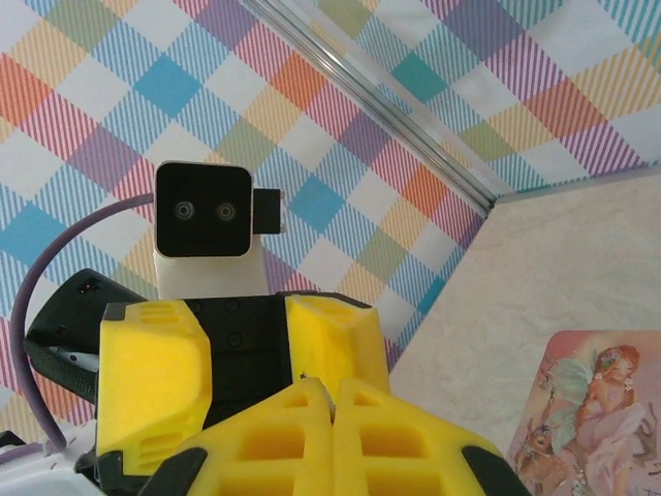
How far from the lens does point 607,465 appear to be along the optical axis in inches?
11.39

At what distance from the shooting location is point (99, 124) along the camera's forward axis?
70.9 cm

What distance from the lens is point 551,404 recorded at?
35.3 centimetres

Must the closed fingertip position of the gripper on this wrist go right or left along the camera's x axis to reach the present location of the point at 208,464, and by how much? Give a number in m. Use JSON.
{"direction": "left", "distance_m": 0.019}

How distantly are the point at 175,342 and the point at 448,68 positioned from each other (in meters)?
0.70

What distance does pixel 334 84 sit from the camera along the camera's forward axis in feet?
2.73

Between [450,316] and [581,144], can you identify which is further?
[450,316]

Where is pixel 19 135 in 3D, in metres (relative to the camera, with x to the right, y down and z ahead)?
(-0.514, -0.190, 0.674)

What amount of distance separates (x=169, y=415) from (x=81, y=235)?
2.307 ft

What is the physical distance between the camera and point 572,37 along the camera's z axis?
501mm

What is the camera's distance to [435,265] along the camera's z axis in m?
0.89

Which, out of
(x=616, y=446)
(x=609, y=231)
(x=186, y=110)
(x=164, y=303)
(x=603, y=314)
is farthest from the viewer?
(x=186, y=110)

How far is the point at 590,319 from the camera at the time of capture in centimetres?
48.0

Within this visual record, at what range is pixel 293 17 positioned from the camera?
2.590 ft

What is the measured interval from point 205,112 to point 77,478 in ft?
2.10

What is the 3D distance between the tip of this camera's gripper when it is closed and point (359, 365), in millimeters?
17

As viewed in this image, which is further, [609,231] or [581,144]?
[581,144]

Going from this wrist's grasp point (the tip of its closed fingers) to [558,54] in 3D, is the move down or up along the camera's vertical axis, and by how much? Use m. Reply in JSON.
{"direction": "up", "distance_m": 0.292}

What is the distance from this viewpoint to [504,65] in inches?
23.46

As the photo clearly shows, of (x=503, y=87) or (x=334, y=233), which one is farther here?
(x=334, y=233)

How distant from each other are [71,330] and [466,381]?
1.714 feet

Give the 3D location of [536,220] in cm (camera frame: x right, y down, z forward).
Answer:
(36.2, -4.9, 69.2)

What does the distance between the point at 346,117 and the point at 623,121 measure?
1.559ft

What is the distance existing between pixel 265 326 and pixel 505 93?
62.2cm

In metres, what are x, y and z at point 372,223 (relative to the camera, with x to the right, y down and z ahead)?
(0.097, -0.054, 0.849)

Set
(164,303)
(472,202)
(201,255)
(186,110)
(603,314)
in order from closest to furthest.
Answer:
(164,303) < (201,255) < (603,314) < (186,110) < (472,202)

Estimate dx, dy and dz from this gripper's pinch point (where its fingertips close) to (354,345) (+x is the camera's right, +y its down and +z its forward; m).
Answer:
(0.006, -0.009, 0.016)
